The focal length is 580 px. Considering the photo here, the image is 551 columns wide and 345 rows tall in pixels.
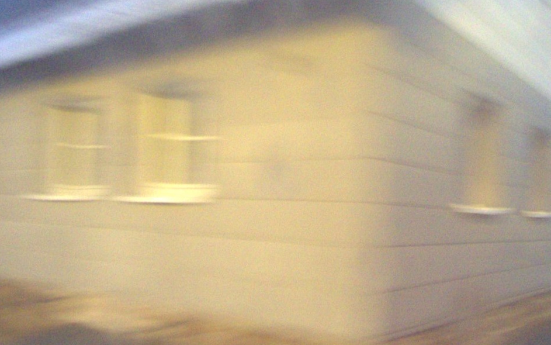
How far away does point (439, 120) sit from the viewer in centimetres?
425

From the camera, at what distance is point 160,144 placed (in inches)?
206

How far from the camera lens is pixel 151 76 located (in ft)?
16.6

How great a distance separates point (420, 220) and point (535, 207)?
277cm

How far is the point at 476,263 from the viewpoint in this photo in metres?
4.80

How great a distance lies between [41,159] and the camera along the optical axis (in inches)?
243

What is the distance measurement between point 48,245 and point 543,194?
5.57 metres

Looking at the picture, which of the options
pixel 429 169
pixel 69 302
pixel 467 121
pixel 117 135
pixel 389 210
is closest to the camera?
pixel 389 210

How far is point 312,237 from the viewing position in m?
3.80

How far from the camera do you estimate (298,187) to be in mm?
3941

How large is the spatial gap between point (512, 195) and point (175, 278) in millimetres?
3249

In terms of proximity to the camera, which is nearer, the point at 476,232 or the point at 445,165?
the point at 445,165

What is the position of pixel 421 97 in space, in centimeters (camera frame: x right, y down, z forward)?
(102, -50, 404)

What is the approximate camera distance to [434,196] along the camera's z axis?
416cm

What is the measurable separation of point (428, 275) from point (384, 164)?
3.22ft

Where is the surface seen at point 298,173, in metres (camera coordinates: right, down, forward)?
(0.16, 0.01, 3.95)

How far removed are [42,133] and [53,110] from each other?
0.27 metres

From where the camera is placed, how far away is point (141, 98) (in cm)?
513

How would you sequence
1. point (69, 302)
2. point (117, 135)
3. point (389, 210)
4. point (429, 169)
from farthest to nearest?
1. point (69, 302)
2. point (117, 135)
3. point (429, 169)
4. point (389, 210)

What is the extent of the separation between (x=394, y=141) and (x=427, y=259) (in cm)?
87

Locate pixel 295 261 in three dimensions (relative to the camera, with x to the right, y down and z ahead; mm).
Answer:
(140, 578, 3890)

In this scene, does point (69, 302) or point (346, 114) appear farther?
point (69, 302)

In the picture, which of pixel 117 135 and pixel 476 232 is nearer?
pixel 476 232
